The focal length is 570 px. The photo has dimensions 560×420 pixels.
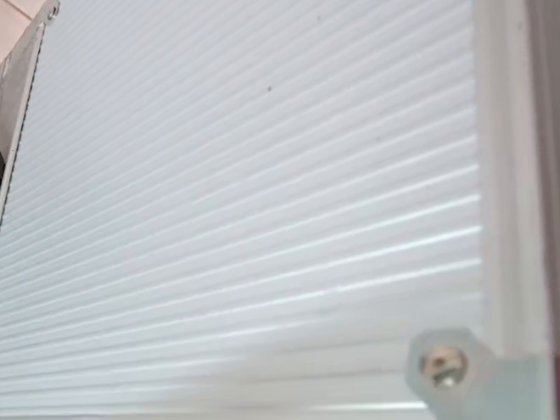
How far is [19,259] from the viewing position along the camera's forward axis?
0.210 m

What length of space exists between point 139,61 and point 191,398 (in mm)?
120

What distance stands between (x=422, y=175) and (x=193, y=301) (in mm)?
56

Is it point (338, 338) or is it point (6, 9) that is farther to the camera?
point (6, 9)

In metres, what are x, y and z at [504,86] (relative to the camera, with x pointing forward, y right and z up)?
(0.110, 0.034, 0.018)

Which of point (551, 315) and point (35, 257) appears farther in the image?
point (35, 257)

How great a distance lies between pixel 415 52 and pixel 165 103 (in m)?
0.081

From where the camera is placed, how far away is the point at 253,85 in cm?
15.2

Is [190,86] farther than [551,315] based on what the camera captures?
Yes

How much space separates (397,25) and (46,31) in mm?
233

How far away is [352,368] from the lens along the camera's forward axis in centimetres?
10.3

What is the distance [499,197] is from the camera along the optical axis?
0.333 feet

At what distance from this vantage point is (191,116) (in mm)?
166

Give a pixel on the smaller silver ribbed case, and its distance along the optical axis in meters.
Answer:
(231, 173), 0.144 meters

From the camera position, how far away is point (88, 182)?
0.193m

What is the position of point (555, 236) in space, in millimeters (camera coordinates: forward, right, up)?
(97, 38, -5)

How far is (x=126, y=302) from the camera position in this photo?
15.3 centimetres

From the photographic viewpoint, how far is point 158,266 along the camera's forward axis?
0.149m
